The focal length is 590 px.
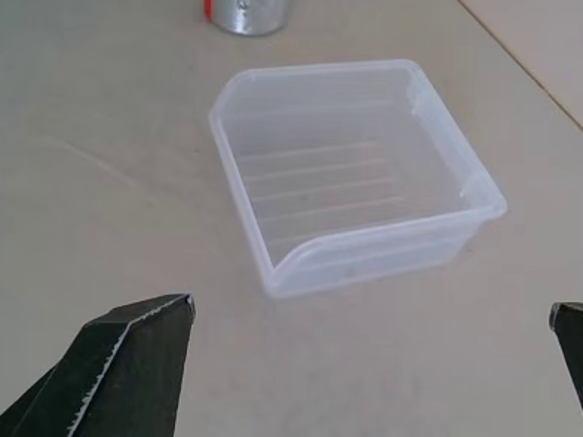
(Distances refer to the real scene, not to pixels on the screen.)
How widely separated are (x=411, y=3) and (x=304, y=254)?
0.27 metres

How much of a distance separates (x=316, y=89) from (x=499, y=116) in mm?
135

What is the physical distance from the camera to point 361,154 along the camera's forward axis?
320 millimetres

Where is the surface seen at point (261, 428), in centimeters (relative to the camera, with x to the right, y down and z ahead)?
(-1.1, 8.1, 22.2)

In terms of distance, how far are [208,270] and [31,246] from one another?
0.08 meters

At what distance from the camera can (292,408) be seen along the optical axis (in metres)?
0.23

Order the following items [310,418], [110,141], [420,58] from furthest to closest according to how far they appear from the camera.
1. [420,58]
2. [110,141]
3. [310,418]

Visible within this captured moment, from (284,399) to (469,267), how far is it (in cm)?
11.7

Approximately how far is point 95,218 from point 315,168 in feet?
0.36

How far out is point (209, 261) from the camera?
265 mm

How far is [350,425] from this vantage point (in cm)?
22.7

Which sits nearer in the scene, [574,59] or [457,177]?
[457,177]

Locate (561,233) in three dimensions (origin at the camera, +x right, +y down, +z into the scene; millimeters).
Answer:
(147, 8, 309)

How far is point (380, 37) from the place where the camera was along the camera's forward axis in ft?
1.30

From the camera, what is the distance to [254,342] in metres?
0.24

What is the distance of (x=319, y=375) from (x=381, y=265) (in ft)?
0.19

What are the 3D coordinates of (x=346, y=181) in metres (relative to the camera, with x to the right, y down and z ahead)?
(0.029, -0.019, 0.306)

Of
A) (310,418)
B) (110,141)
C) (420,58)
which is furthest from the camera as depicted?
(420,58)

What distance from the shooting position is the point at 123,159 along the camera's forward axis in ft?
0.97

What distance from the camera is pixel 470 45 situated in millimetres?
410

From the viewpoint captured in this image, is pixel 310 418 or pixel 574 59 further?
pixel 574 59

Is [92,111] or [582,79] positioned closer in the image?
[92,111]

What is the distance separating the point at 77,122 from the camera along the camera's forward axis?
1.006ft
